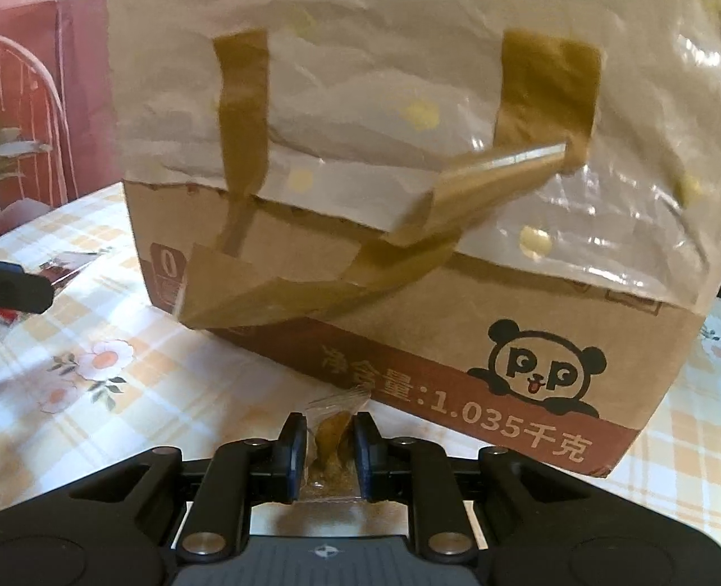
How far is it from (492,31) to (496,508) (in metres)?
0.121

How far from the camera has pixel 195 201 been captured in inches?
7.45

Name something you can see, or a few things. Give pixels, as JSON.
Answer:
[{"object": "small clear-wrapped brown snack", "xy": [331, 444]}]

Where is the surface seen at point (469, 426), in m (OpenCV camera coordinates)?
(0.048, 0.057, 0.173)

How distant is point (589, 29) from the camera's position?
0.085 metres

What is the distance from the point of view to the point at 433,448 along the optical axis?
0.094 metres

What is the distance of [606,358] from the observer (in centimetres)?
12.9

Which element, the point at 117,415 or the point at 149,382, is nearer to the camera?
the point at 117,415

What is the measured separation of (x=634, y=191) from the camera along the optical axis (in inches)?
3.98

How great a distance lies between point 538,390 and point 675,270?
7.0 cm

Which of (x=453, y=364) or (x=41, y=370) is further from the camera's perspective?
(x=41, y=370)

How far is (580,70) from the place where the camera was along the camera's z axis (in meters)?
0.093

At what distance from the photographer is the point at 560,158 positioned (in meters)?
0.107

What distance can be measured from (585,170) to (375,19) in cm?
7.8

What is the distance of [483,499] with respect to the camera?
0.081 metres

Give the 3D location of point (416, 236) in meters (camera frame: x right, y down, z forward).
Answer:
(0.018, -0.018, 0.132)

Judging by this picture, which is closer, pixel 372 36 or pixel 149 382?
pixel 372 36

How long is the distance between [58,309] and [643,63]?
35.7 cm
